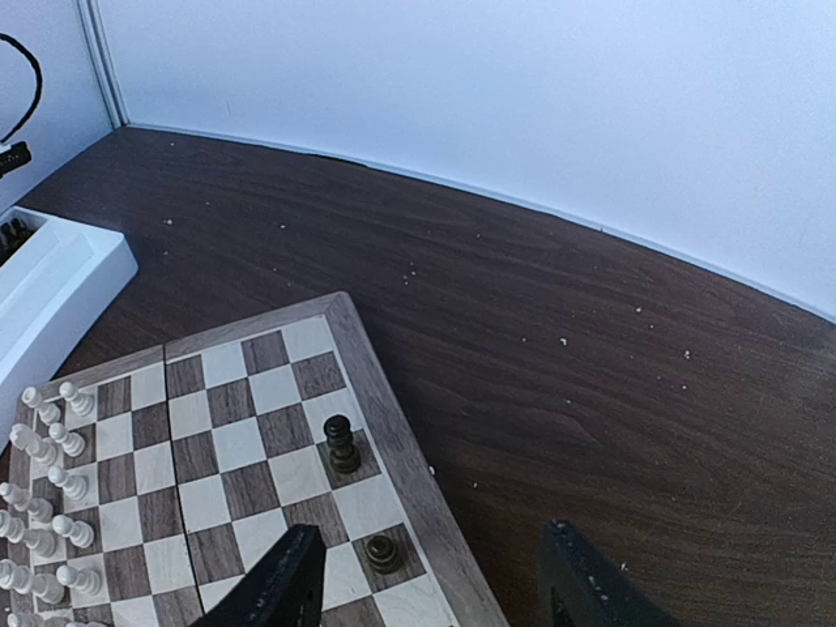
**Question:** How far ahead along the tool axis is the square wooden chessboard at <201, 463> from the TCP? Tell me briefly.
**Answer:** Looks like 4.3 in.

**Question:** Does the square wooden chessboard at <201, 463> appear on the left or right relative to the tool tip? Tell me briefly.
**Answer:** Left, as far as I can tell.

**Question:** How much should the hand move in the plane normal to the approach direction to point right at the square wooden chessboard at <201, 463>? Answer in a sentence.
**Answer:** Move the gripper 5.2 in to the left and 3.4 in down.

